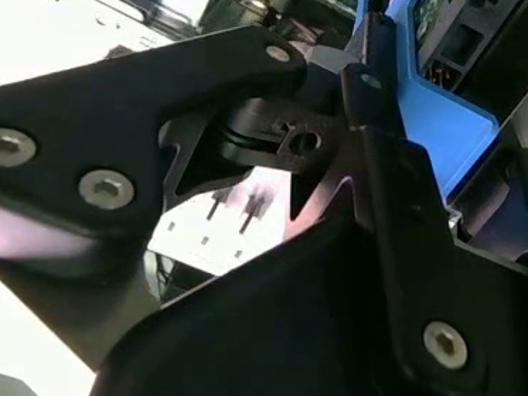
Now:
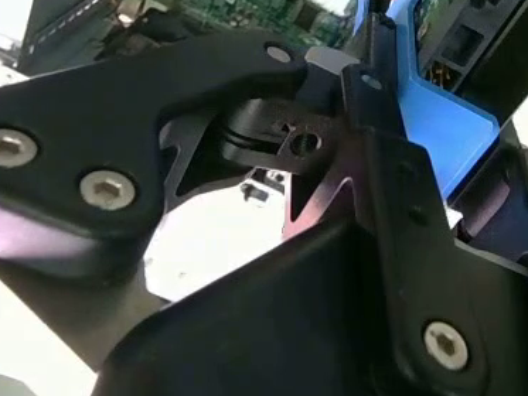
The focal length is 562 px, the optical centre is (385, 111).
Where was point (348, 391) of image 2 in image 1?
on the gripper
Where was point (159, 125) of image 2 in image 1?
on the gripper
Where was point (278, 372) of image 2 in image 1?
on the gripper
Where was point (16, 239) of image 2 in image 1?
on the gripper
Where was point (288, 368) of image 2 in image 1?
on the gripper
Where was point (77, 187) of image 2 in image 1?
on the gripper
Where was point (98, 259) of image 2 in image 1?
on the gripper
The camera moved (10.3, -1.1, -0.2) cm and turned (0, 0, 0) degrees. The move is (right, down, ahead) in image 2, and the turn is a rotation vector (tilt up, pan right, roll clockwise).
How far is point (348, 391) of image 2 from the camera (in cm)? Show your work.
Match in image 1: it moves with the camera, so can't triangulate
Depth by eye ≈ 6.2 cm
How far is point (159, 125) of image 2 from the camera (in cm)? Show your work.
Match in image 1: it moves with the camera, so can't triangulate
Depth by eye ≈ 8.1 cm
